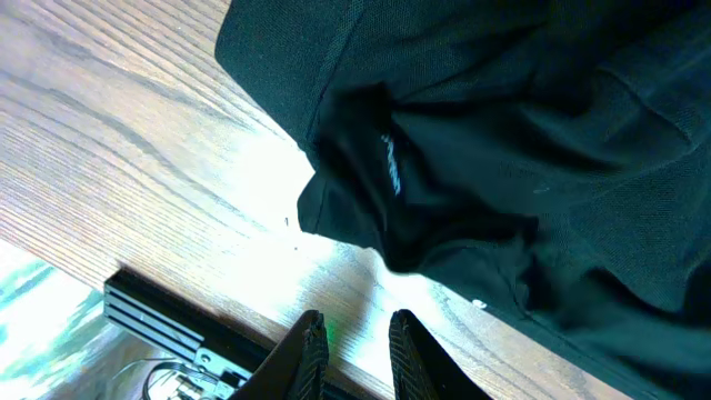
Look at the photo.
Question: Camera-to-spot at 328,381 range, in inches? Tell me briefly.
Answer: The camera is 13.5 in from the spot at 328,381.

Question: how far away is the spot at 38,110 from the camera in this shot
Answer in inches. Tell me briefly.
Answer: The depth is 10.5 in.

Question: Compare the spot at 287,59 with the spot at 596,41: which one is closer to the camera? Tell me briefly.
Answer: Closer: the spot at 596,41

